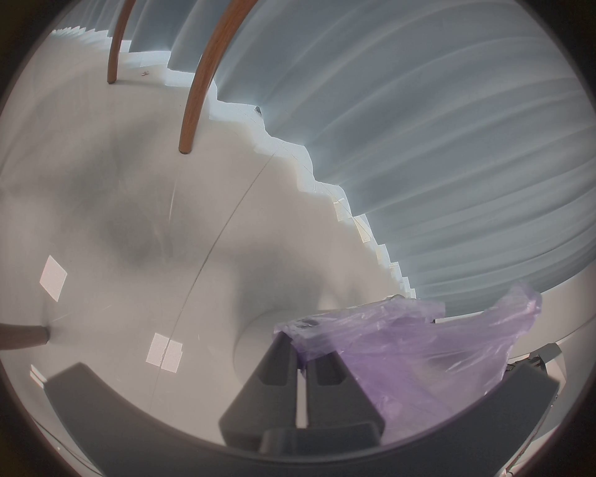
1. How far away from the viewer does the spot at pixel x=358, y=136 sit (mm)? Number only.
329
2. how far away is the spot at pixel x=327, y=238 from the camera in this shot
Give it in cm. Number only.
48.9
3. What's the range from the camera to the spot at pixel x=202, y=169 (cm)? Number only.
27.5
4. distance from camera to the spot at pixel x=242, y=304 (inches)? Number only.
10.5
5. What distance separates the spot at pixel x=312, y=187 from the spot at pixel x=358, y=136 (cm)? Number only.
21.7
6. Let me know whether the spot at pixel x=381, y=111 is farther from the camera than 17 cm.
yes
